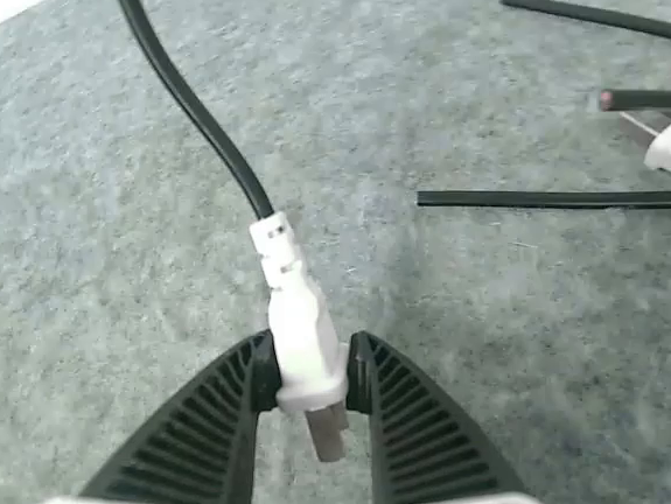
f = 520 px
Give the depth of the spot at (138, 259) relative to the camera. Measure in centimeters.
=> 20.8 cm.
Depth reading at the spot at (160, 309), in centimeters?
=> 19.3 cm.
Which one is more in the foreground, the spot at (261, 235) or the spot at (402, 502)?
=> The spot at (402, 502).
